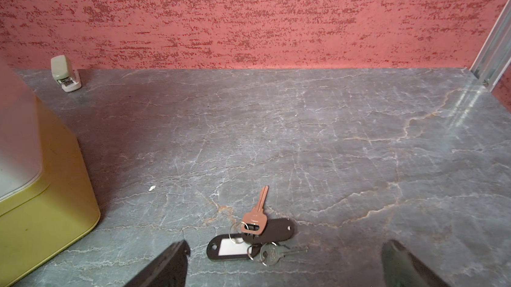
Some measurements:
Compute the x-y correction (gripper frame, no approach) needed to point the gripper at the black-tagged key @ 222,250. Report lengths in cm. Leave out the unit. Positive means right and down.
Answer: [-5.4, 8.0]
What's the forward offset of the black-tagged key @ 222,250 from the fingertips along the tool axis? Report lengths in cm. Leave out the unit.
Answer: 5.9
